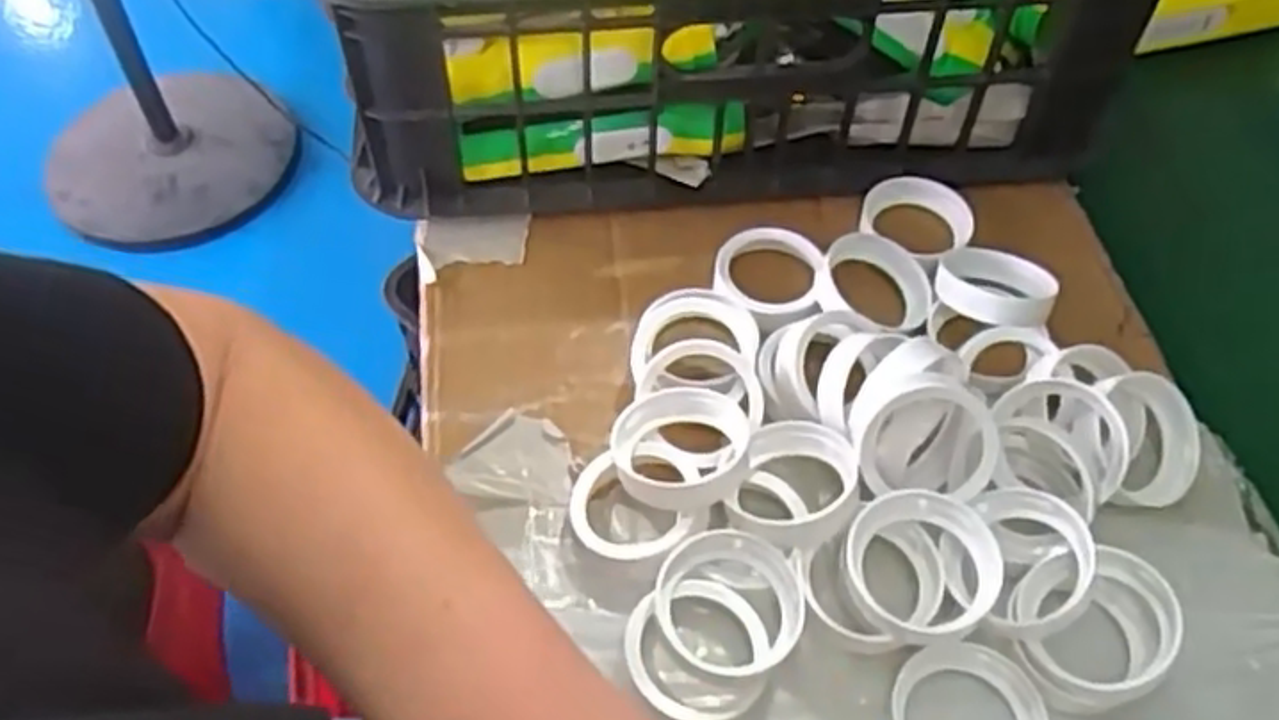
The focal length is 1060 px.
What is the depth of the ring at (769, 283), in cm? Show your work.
Endpoints: (712, 273), (826, 273)
True size ~ 5.4 cm
Size in pixels = 826 - 712 = 114 px
Depth = focal length * true size / size in pixels = 1060 * 5.4 / 114 = 50.2 cm
